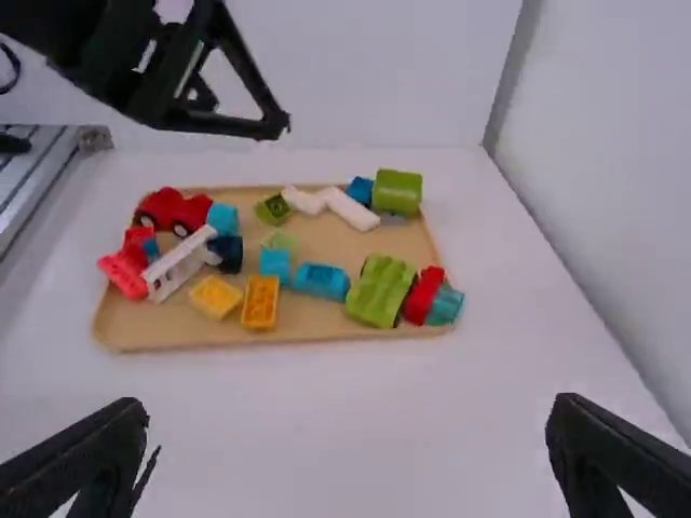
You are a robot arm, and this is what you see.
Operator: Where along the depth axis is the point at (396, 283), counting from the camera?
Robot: 18.3in
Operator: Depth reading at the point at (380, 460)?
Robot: 13.9in
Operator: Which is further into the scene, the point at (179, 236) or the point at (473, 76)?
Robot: the point at (473, 76)
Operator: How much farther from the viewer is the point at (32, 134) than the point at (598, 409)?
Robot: 21.5in
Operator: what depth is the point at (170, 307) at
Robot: 17.8in
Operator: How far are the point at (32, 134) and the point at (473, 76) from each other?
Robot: 26.9in
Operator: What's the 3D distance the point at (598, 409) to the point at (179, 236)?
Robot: 20.5in
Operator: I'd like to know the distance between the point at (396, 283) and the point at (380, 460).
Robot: 7.2in
